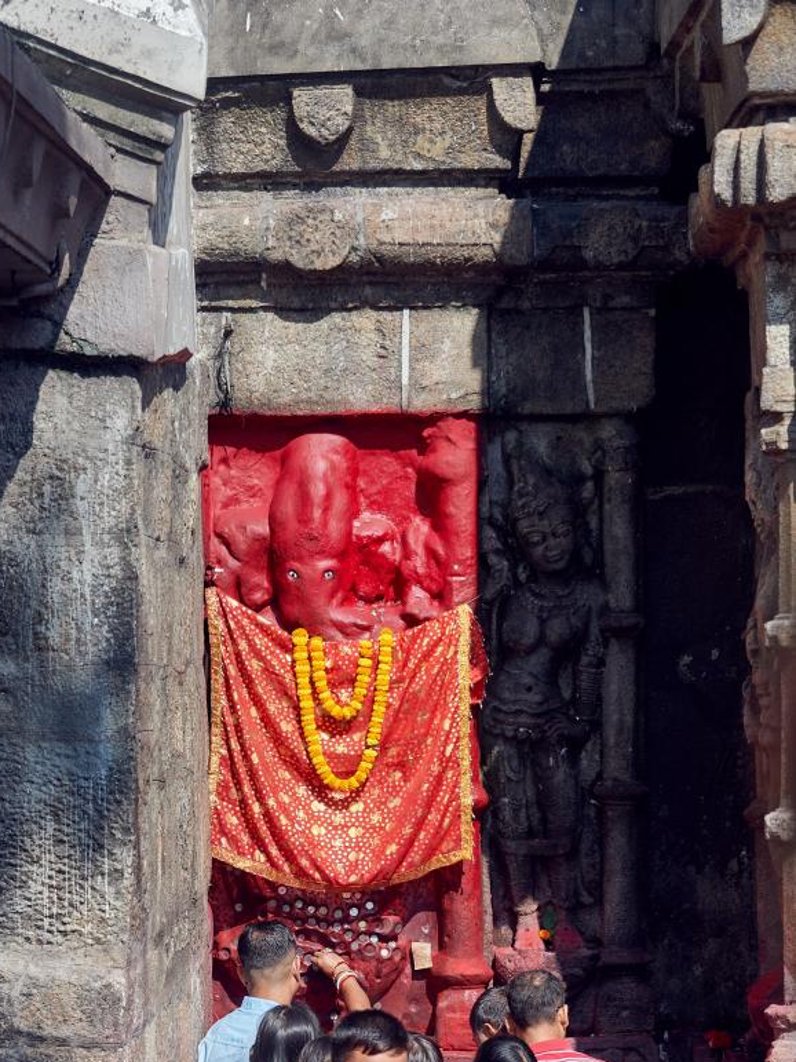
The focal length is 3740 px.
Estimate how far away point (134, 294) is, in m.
8.97
